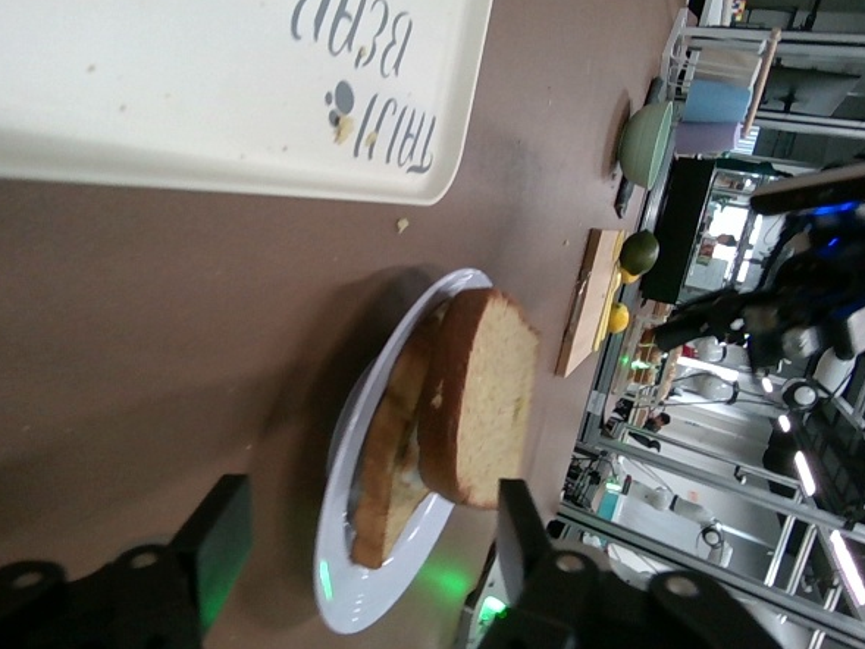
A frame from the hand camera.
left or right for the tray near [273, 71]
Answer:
left
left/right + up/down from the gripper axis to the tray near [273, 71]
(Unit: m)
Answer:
0.037 metres to the left, 0.140 metres up
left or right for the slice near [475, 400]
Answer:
right
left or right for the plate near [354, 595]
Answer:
left
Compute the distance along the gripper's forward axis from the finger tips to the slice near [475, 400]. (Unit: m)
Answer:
0.108 metres
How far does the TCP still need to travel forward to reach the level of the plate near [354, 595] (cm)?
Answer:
13.6 centimetres
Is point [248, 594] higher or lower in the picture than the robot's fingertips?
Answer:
lower
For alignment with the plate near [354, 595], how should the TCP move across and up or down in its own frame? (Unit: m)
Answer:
0.020 metres to the left, 0.109 metres down
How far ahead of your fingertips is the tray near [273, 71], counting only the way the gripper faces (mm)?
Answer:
44 millimetres
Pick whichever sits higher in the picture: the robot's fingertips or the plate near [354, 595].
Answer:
the robot's fingertips
